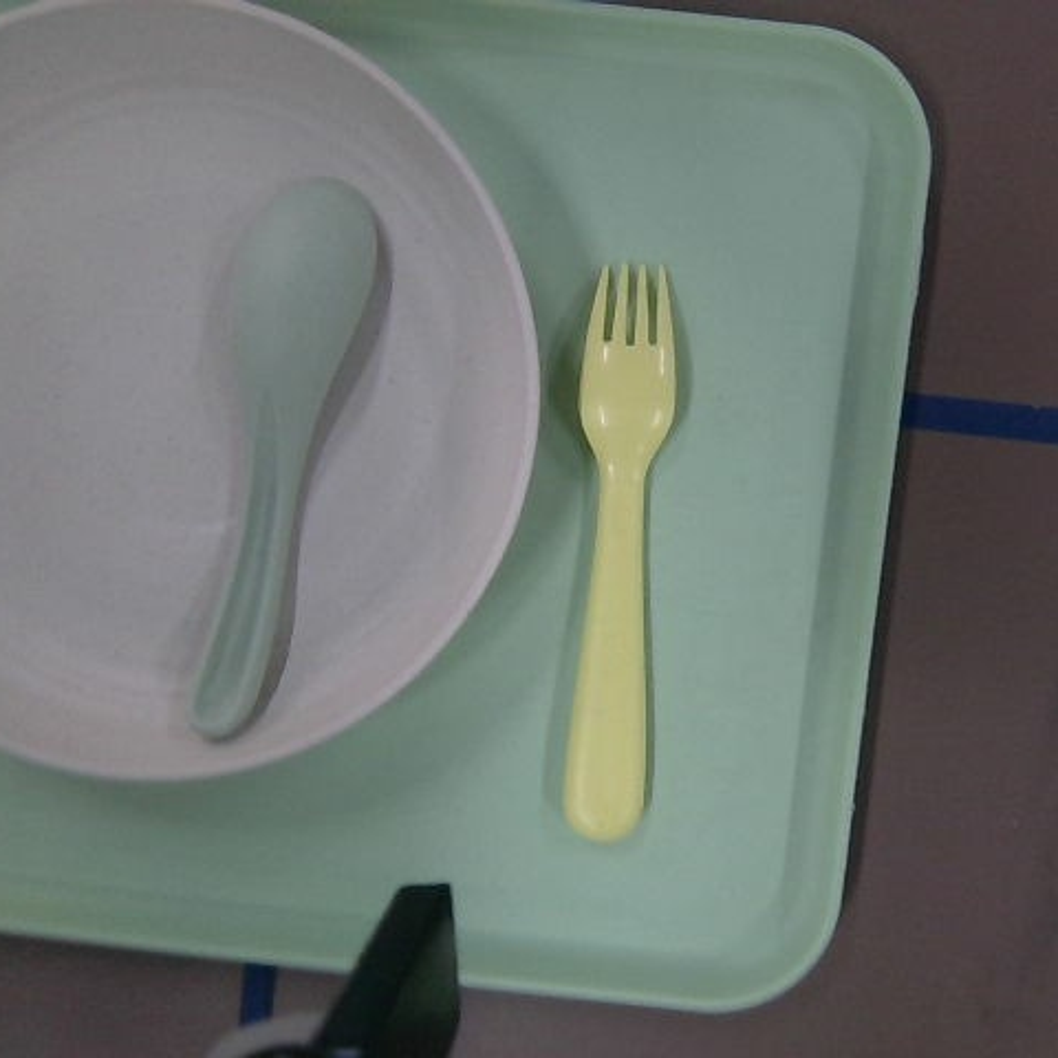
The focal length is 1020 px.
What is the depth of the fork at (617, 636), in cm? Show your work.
True size ~ 15.8 cm
Opposite edges: (610, 841), (632, 273)
Size in pixels = sqrt((632 - 610)**2 + (841 - 273)**2) = 568 px
Distance = focal length * true size / size in pixels = 1020 * 15.8 / 568 = 28.4 cm
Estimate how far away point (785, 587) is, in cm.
28.4
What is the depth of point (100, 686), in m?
0.288
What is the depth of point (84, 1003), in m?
0.296
